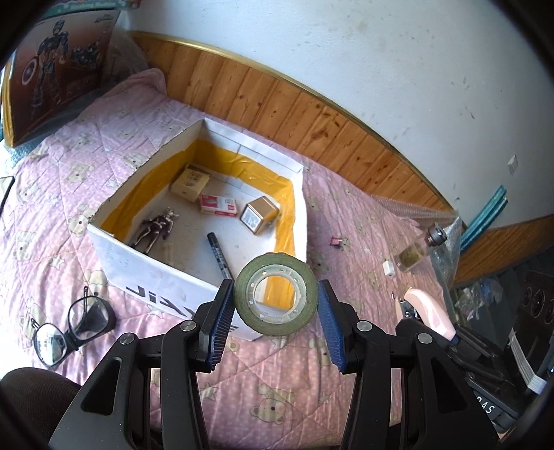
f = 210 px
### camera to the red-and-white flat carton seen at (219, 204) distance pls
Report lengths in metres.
0.383

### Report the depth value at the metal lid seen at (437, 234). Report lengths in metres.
0.488

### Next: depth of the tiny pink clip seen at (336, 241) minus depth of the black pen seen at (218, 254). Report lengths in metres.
0.181

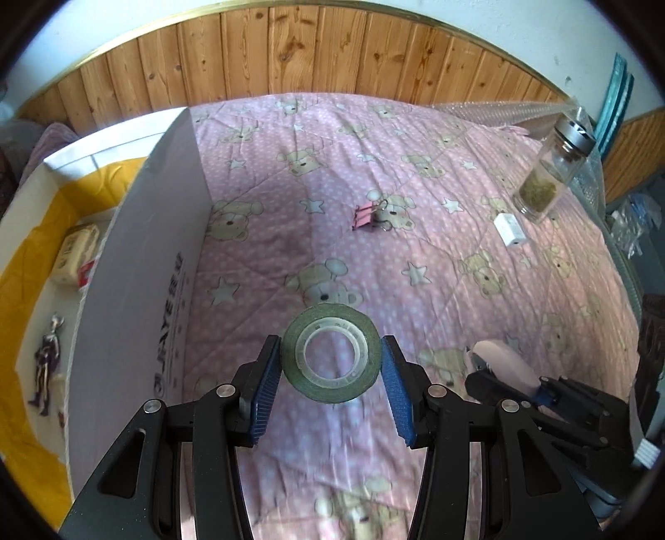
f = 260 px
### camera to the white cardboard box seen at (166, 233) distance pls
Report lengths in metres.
0.147

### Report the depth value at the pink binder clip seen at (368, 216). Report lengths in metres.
0.250

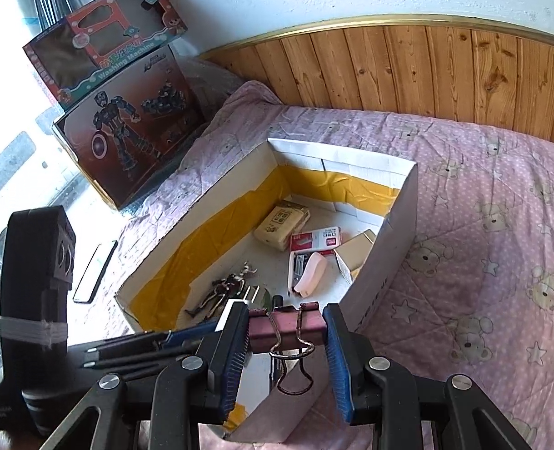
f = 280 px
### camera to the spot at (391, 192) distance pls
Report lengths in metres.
0.315

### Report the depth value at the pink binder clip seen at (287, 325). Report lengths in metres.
0.109

